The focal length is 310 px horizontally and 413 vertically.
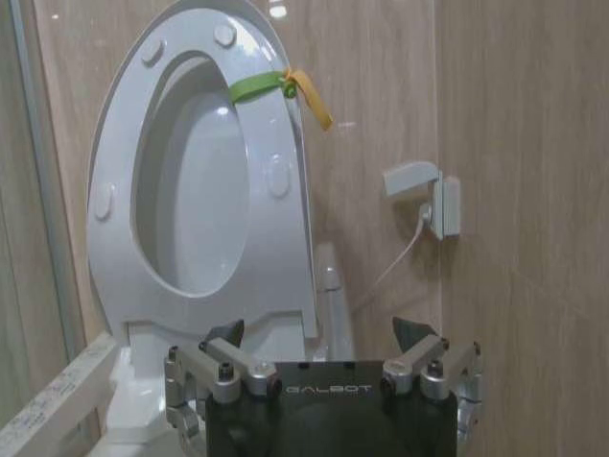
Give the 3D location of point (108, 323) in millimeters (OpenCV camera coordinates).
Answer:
(-345, 125, 545)

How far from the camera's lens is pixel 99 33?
859 millimetres

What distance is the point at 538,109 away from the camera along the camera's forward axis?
1.246 feet

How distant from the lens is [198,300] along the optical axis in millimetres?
501

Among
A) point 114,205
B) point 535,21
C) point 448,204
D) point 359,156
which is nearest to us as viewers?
point 535,21

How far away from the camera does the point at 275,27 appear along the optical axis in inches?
31.81

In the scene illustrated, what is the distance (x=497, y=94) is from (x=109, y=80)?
938mm

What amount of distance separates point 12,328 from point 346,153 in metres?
0.951

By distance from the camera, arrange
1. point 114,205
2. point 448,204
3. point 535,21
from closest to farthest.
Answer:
point 535,21, point 114,205, point 448,204

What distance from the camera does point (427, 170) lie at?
668mm

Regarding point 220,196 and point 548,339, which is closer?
point 548,339

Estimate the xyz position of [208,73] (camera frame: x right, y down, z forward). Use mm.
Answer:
(-165, -199, 533)

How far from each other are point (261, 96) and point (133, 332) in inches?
14.91

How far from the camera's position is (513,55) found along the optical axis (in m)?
0.428

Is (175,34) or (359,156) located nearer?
(175,34)

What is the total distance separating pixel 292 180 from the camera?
1.510ft

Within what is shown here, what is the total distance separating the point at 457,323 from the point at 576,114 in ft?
1.538

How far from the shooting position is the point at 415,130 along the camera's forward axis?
2.622 feet

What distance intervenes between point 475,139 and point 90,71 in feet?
3.236

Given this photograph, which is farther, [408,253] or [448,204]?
[408,253]

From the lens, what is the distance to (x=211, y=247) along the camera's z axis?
0.564 meters

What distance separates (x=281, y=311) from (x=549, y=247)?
368mm

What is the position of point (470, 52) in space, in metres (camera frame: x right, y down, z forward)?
(0.306, -0.244, 0.569)
